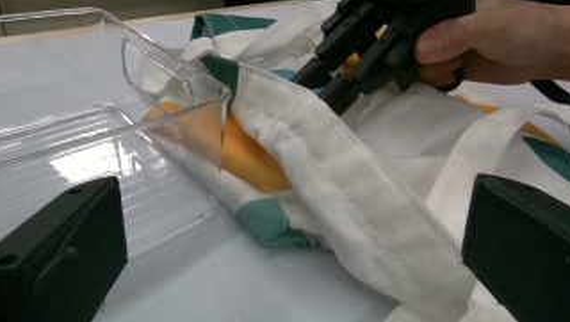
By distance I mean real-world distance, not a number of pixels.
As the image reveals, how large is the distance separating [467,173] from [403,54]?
0.079m

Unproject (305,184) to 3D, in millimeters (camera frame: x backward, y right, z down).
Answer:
(-193, 10, 12)

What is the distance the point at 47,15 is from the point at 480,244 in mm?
279

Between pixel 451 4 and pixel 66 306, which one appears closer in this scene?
pixel 66 306

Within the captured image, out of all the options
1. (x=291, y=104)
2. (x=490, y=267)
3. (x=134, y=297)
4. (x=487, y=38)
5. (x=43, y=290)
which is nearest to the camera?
(x=43, y=290)

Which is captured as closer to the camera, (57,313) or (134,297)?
(57,313)

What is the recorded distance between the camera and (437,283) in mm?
165

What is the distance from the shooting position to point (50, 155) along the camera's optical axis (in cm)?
13.4

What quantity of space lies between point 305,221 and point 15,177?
0.139 meters

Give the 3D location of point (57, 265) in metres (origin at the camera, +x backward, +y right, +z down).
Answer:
(-0.063, -0.039, 0.018)

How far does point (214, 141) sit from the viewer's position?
19.3 cm

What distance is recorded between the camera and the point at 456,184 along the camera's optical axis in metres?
0.208

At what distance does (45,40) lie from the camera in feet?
0.833

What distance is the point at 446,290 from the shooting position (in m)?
0.164

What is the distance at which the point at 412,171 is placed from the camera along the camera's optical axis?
23.0 cm

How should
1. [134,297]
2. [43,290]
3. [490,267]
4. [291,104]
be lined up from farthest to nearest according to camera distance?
1. [291,104]
2. [134,297]
3. [490,267]
4. [43,290]

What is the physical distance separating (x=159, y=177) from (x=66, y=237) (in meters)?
0.118

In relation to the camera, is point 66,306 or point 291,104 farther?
point 291,104

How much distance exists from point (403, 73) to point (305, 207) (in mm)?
107

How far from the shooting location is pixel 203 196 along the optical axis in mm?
217

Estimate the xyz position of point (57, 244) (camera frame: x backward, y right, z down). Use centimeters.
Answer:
(-6.4, -3.9, 1.4)

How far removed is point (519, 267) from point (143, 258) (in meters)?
0.170

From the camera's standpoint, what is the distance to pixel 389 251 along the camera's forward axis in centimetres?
17.4
